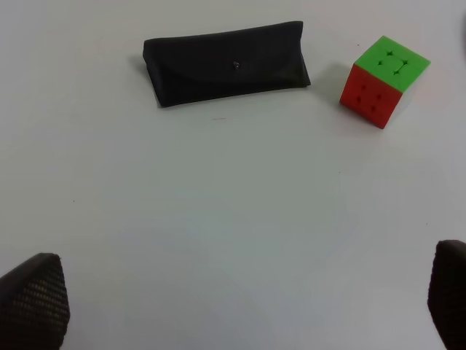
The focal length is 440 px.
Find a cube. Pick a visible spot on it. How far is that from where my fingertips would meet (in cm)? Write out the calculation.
Where the fingertips would meet: pixel (248, 279), depth ≈ 12.0 cm
Cube: pixel (384, 74), depth ≈ 40.6 cm
Ahead = object depth - fingertip depth = 40.6 - 12.0 = 28.6 cm
Right of the fingertips ≈ 13.2 cm
Down from the fingertips ≈ -12.0 cm
Distance = √(ahead² + right² + down²) = √(28.6² + 13.2² + (-12.0)²) = 33.7 cm
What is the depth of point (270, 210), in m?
0.395
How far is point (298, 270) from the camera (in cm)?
36.6
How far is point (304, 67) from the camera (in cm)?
47.9
